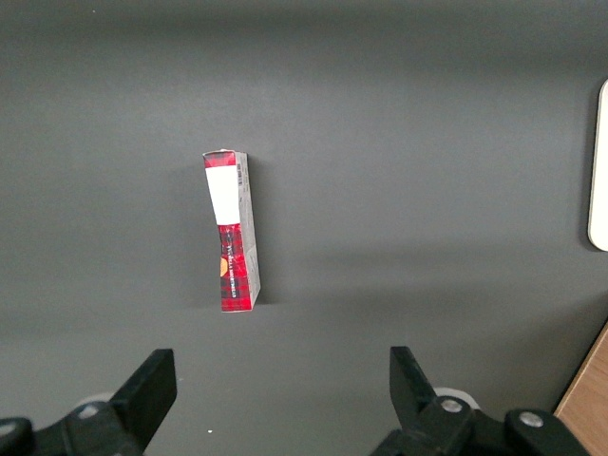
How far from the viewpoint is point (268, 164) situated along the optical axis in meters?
0.511

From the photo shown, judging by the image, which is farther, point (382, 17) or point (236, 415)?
point (236, 415)

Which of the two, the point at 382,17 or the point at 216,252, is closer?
the point at 382,17

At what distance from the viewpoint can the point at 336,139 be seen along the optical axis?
0.505 m

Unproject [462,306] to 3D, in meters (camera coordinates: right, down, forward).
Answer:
(0.235, 0.111, 0.555)

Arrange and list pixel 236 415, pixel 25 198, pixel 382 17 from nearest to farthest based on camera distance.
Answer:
pixel 382 17
pixel 25 198
pixel 236 415

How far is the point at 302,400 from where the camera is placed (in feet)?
1.929

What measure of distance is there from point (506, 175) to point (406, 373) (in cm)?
48.8

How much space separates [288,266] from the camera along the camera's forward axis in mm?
540

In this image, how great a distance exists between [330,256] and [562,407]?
1.488 feet

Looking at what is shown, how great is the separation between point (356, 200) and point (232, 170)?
0.609 ft

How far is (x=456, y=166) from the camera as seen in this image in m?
0.512

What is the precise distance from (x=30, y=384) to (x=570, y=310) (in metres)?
0.846

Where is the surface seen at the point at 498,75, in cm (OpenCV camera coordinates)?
(25.6, -21.1, 48.9)

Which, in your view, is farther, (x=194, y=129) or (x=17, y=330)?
(x=17, y=330)

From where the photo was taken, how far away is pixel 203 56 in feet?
1.591

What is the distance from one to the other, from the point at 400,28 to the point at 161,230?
42.7 centimetres

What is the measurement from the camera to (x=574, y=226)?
53.3 centimetres

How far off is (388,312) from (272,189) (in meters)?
0.252

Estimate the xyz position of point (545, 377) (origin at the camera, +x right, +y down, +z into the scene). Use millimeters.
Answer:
(382, 231, 584)

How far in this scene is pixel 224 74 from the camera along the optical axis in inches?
19.25

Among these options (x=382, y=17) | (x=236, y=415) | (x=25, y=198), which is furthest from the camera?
(x=236, y=415)

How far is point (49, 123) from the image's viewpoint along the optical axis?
499 mm
